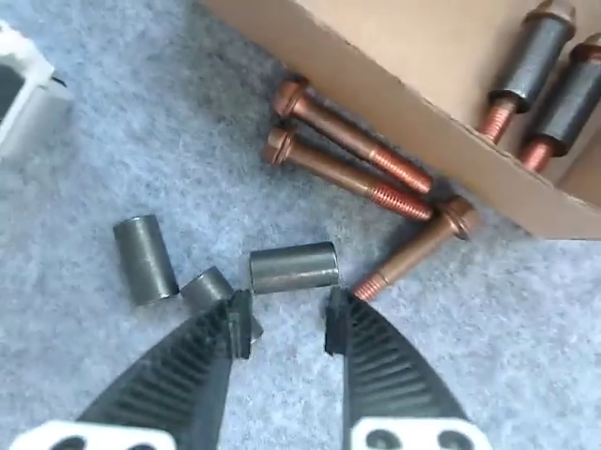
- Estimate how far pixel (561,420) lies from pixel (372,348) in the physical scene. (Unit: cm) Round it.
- Roughly 13 centimeters.
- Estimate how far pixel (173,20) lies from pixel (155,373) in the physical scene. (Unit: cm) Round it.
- Roughly 15 centimeters.
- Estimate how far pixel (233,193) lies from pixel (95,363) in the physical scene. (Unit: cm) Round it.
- Roughly 9 centimeters.
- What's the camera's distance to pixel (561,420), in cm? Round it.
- Roughly 17 centimeters.
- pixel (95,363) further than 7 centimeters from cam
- Yep.
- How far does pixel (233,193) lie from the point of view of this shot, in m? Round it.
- Roughly 0.17 meters.
